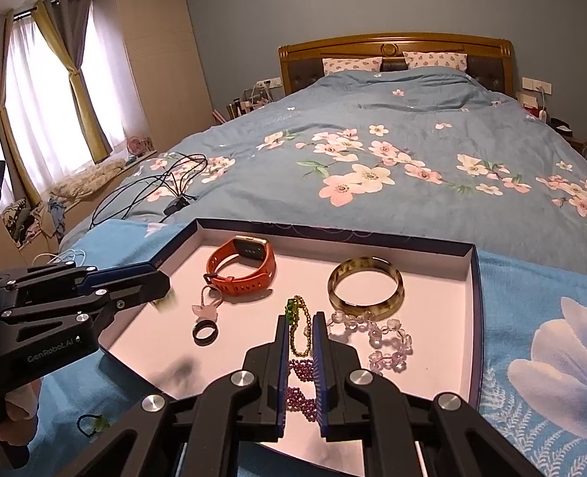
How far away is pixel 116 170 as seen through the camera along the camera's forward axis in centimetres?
196.9

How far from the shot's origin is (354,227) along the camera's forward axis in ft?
1.426

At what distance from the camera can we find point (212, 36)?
221.4 centimetres

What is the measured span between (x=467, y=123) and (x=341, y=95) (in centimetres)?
74.0

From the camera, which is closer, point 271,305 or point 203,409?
point 203,409

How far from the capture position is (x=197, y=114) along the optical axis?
2.596 m

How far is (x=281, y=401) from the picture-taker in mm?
70

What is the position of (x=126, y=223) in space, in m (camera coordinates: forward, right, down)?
(0.447, -0.296, -0.030)

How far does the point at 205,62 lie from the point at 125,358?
3.013 metres

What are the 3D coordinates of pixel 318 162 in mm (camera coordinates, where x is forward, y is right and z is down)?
(574, 51, -156)

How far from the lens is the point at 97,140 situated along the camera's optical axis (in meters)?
1.978

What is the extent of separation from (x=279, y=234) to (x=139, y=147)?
2.547 m

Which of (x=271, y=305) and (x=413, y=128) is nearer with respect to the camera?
(x=271, y=305)

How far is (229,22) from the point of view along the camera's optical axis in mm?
2059

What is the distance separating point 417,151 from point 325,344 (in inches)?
28.59

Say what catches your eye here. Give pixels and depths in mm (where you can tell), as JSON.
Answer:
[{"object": "dark-rimmed tray", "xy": [343, 234], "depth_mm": 255}, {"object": "mottled bangle", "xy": [364, 285]}, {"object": "green pendant", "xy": [166, 304]}, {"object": "hair tie", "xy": [91, 421]}, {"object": "orange watch", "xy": [245, 264], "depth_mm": 286}, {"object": "black ring", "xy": [205, 333]}]

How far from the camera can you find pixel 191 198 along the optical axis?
0.743 meters

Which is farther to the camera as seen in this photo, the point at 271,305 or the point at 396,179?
the point at 396,179
